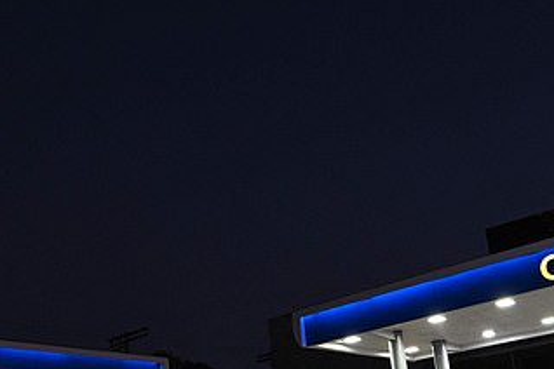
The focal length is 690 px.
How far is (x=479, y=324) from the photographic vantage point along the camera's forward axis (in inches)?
766

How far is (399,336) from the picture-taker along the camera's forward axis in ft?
64.2

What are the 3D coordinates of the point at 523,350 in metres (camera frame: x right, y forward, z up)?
(13.15, 35.37, -8.86)

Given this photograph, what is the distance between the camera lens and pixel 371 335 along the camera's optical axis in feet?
63.0

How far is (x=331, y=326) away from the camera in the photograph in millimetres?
18882

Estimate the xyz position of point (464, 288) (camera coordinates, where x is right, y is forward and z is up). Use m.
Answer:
(4.60, 16.49, -2.54)

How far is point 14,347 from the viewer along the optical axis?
21485 mm

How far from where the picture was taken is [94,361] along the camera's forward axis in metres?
23.8

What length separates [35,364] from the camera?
2193 cm

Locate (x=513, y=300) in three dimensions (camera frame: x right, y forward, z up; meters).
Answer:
(5.84, 16.50, -2.86)

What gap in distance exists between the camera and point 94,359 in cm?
2378

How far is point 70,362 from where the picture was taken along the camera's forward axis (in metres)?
23.0
